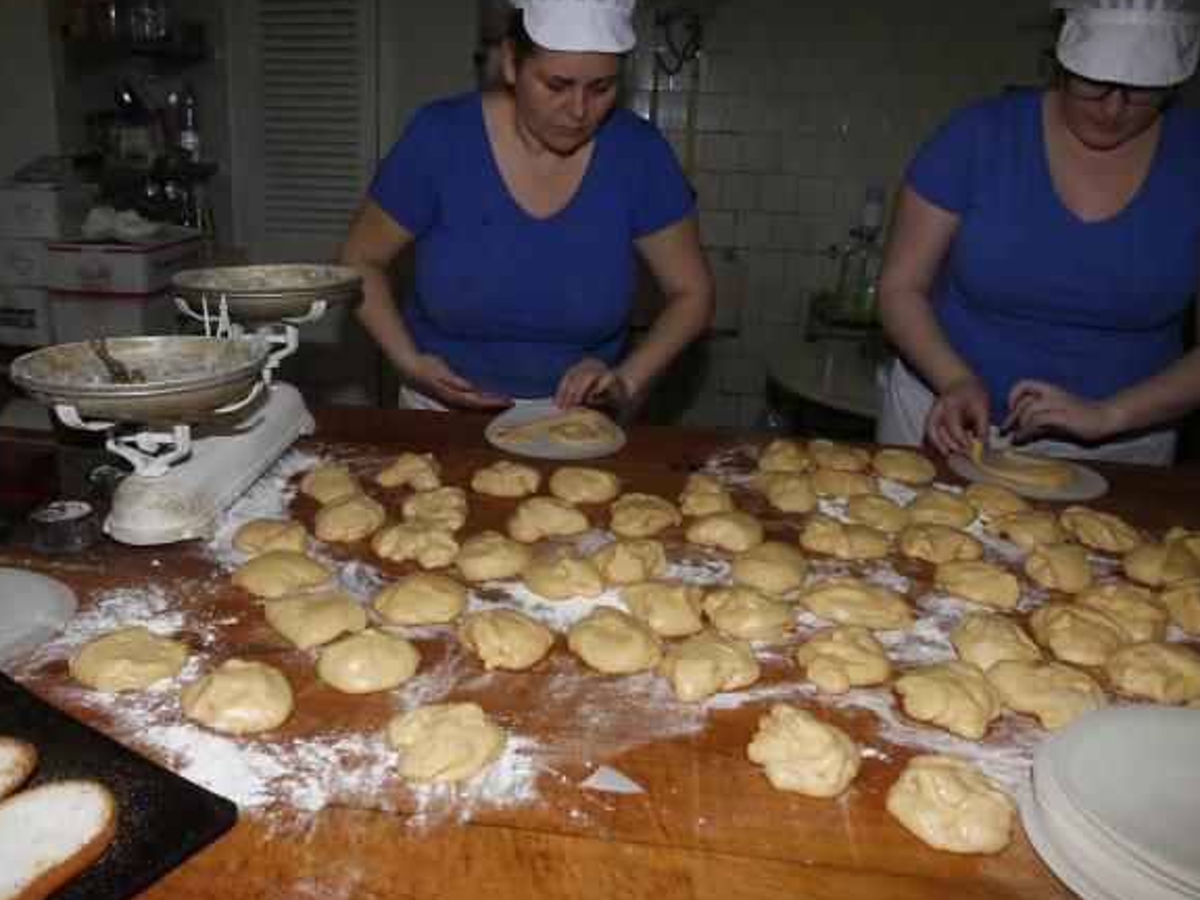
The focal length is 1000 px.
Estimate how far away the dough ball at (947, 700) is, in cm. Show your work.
Edges: (895, 678), (1001, 716)
True span ≈ 15.2 cm
Apparent span = √((1001 − 895)² + (716 − 678)²) = 113 px
Distance = focal length × true span ÷ apparent span = 1000 × 15.2 ÷ 113 = 134.5 cm
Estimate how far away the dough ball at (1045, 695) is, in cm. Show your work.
Edges: (996, 662), (1093, 711)
True span ≈ 15.0 cm
Apparent span = √((1093 − 996)² + (711 − 662)²) = 109 px
Distance = focal length × true span ÷ apparent span = 1000 × 15.0 ÷ 109 = 137.6 cm
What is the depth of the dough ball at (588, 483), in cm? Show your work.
Edges: (547, 485), (620, 485)
True span ≈ 14.9 cm
Apparent span = 620 − 547 = 73 px
Distance = focal length × true span ÷ apparent span = 1000 × 14.9 ÷ 73 = 204.1 cm
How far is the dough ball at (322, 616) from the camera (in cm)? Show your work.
Edges: (271, 628), (367, 608)
True span ≈ 14.7 cm
Apparent span = √((367 − 271)² + (628 − 608)²) = 98 px
Distance = focal length × true span ÷ apparent span = 1000 × 14.7 ÷ 98 = 150.0 cm
